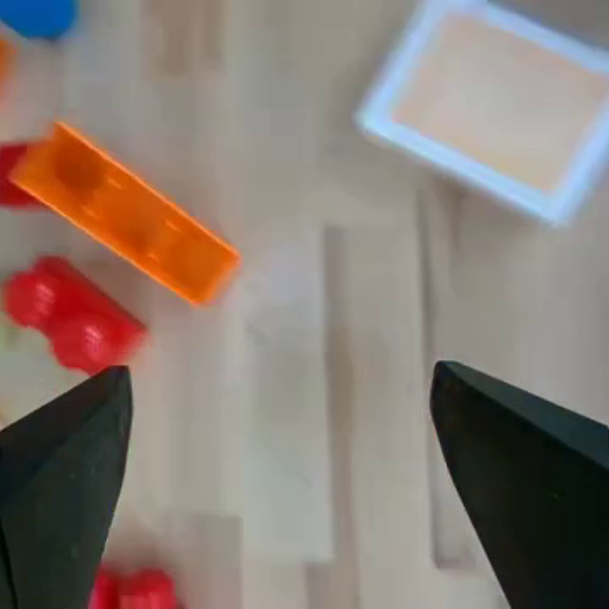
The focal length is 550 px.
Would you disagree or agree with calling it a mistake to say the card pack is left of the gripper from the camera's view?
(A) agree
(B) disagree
A
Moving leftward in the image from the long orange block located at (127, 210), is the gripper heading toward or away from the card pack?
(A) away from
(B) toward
A
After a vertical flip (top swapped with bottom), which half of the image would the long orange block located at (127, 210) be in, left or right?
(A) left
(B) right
A
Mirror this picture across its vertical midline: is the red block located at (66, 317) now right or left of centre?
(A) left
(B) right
B
